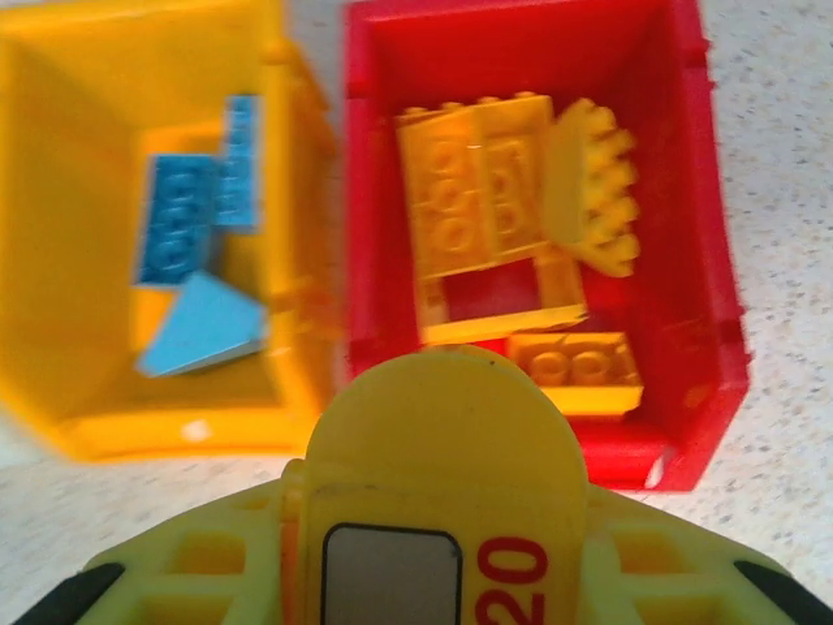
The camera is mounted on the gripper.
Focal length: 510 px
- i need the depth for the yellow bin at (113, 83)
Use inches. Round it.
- Somewhere near 9 inches.
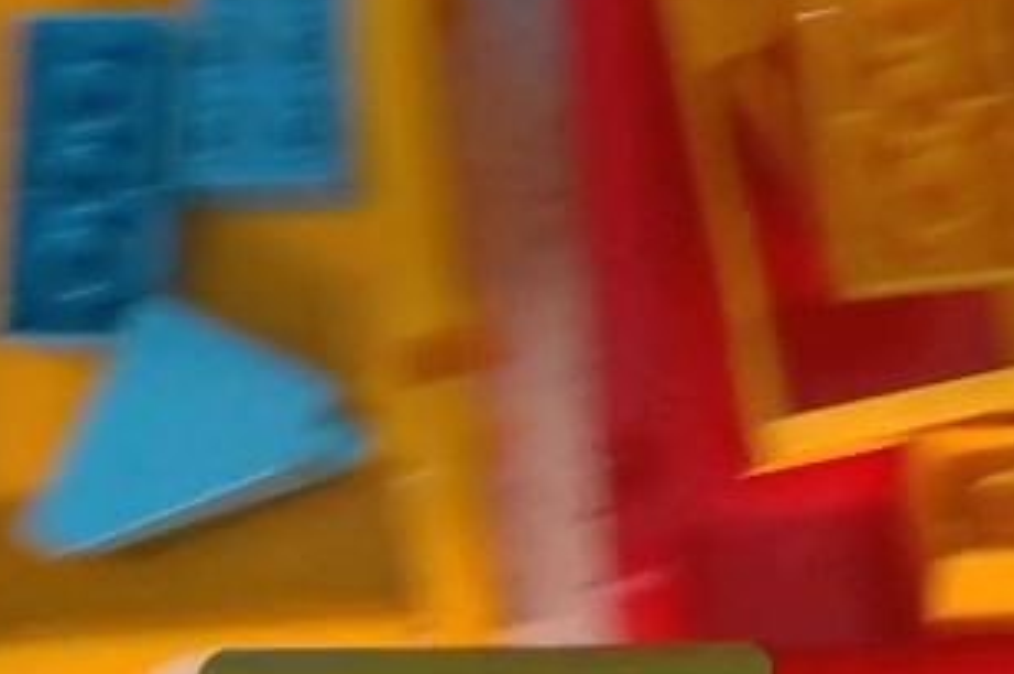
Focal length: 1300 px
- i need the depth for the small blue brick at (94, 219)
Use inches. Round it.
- Somewhere near 10 inches.
